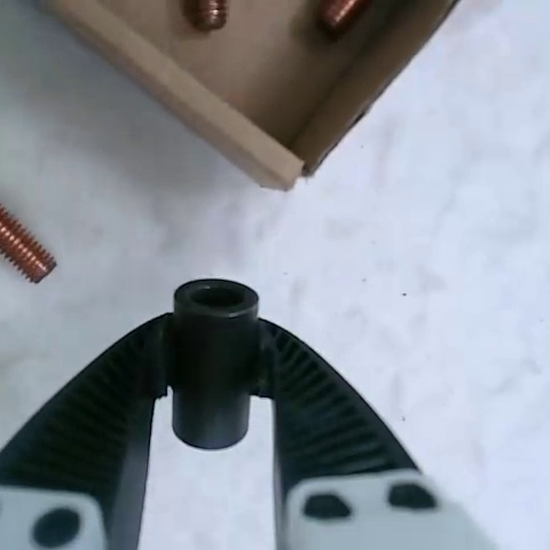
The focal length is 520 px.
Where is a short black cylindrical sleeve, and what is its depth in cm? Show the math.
Pixel: (214, 384)
Edges: (213, 448), (216, 280)
Apparent size = sqrt((216 - 213)^2 + (448 - 280)^2) = 168 px
Physical size ≈ 3.9 cm
Depth = focal length * physical size / apparent size = 520 * 3.9 / 168 = 12.1 cm
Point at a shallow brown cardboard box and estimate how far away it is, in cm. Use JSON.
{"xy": [274, 160], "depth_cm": 10.1}
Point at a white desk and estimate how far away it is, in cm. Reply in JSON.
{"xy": [457, 264], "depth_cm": 15.6}
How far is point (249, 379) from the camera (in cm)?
11.6
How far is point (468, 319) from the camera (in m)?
0.16
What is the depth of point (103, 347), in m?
0.15
